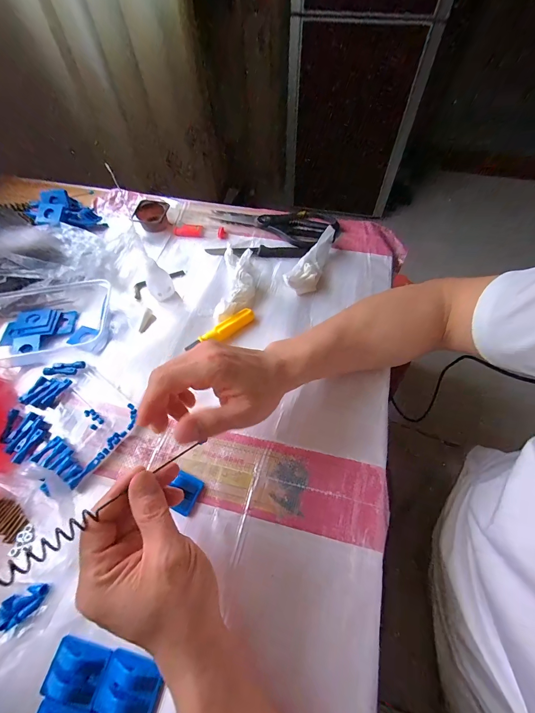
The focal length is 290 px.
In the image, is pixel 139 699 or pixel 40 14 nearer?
pixel 139 699

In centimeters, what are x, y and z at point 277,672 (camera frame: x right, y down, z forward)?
(0.7, 23.1, 21.5)

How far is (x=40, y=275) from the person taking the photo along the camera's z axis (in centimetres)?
39.7

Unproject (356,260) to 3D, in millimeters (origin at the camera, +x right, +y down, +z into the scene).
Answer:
(140, -150, 461)

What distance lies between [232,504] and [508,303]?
1.075 ft

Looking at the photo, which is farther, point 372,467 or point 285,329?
point 285,329

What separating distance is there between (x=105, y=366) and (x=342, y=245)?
39.3cm

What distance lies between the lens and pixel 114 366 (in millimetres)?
375

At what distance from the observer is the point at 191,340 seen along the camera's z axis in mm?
387

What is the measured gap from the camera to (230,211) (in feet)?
1.735

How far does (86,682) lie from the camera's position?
8.72 inches

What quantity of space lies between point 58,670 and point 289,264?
48.7cm

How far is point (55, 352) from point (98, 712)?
1.136ft

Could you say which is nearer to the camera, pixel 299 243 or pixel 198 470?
pixel 198 470

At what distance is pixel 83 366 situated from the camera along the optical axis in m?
0.367

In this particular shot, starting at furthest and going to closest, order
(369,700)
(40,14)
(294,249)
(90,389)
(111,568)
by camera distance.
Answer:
(40,14)
(294,249)
(90,389)
(369,700)
(111,568)

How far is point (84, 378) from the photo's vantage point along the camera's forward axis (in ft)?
1.197

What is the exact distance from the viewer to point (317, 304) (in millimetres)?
419

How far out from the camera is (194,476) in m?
0.304

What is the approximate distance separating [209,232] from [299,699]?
0.552m

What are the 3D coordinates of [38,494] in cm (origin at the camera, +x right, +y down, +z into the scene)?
(-22.0, 13.3, 28.3)

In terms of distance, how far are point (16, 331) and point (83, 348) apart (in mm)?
93

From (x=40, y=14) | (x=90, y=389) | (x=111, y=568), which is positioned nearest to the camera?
(x=111, y=568)
